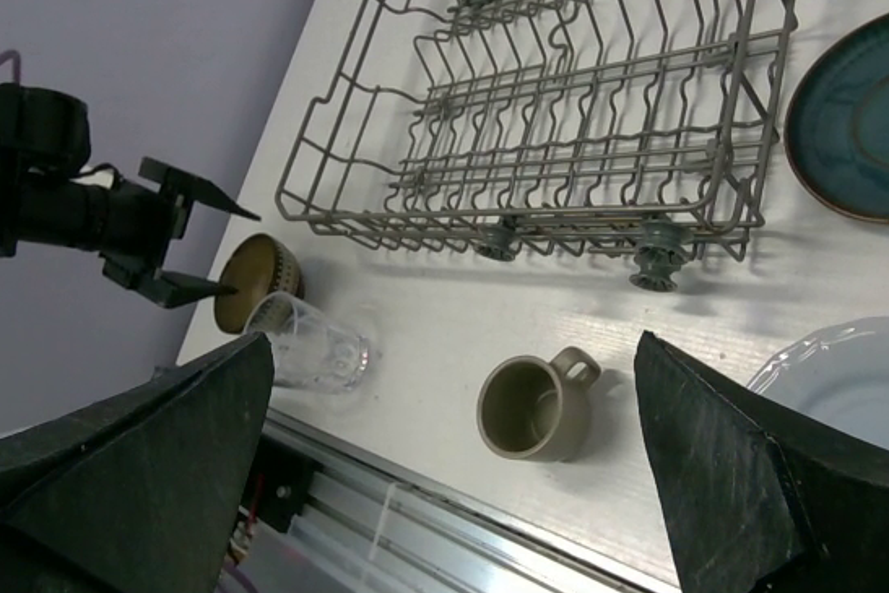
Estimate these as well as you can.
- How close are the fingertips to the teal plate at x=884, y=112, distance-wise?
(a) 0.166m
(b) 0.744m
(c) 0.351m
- c
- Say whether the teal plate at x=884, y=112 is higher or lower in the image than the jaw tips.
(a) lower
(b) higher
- b
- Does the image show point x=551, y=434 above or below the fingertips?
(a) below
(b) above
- a
